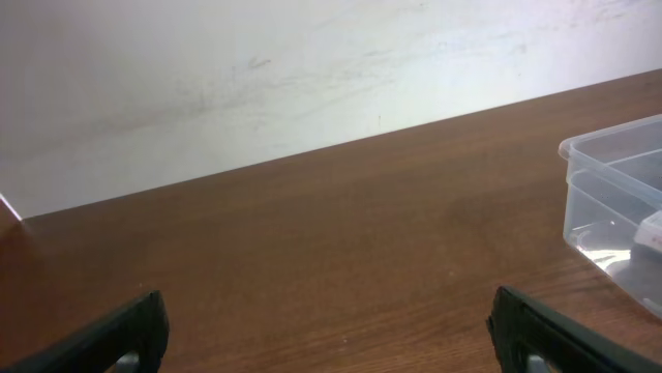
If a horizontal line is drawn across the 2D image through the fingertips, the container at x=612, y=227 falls above it.
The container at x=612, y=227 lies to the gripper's right.
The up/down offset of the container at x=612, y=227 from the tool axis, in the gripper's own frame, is 7.1 cm down.
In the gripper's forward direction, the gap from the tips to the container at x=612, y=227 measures 15.1 cm.
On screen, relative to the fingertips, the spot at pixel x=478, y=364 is lower.
